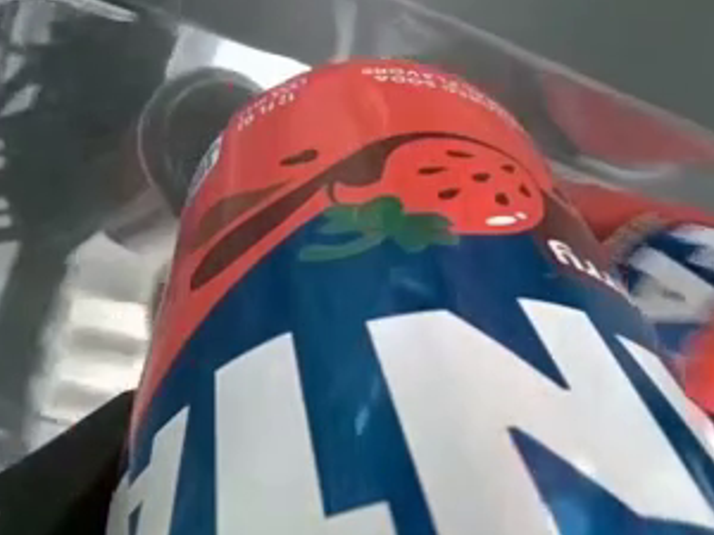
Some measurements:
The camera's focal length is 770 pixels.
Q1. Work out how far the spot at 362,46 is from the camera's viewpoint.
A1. 227mm

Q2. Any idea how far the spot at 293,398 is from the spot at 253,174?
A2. 40mm

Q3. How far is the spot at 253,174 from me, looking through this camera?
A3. 97mm

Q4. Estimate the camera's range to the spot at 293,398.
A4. 65mm

